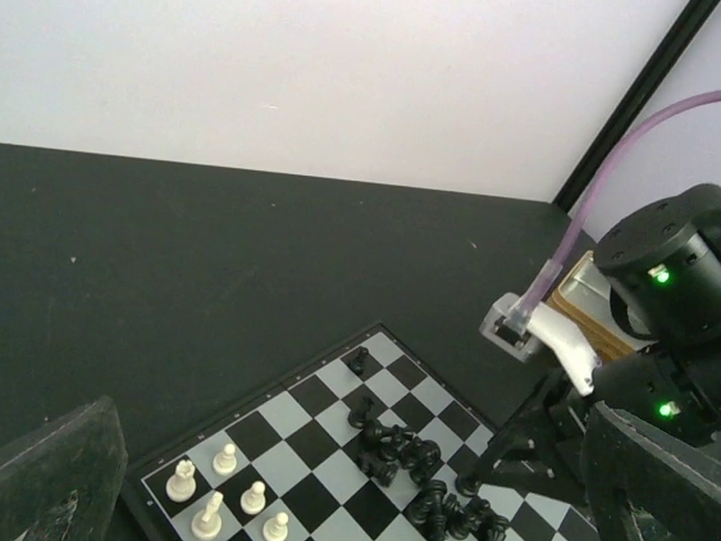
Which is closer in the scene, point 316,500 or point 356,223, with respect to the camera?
point 316,500

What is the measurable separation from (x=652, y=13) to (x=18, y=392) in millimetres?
971

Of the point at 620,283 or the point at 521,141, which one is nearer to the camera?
the point at 620,283

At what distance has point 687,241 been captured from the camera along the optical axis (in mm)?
240

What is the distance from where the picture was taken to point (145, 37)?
0.557 m

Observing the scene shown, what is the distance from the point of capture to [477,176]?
91.2cm

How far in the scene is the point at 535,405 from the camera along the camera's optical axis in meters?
0.320

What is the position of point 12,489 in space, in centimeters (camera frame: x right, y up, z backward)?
(-4.5, -2.8, -6.4)

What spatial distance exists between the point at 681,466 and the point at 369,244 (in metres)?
0.576

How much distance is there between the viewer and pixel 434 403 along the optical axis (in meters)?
0.456

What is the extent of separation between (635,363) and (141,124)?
59.8 cm

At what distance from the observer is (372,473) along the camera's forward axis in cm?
37.9

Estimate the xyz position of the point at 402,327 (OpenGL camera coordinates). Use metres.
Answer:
(0.045, -0.061, -0.544)

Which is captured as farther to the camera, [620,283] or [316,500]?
[316,500]

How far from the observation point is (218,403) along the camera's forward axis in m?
0.397

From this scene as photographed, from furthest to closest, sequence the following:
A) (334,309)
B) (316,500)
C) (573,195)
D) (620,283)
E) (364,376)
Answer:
(573,195) → (334,309) → (364,376) → (316,500) → (620,283)

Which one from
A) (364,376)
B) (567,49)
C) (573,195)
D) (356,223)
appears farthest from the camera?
(573,195)

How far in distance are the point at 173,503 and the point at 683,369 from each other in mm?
312

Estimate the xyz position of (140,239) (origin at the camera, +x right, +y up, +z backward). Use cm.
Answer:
(-22.5, 3.2, -50.7)

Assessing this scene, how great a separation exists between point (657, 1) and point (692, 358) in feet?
2.445

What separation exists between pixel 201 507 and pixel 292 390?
117 mm

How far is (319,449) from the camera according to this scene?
0.381 m

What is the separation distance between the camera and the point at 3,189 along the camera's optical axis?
19.40 inches
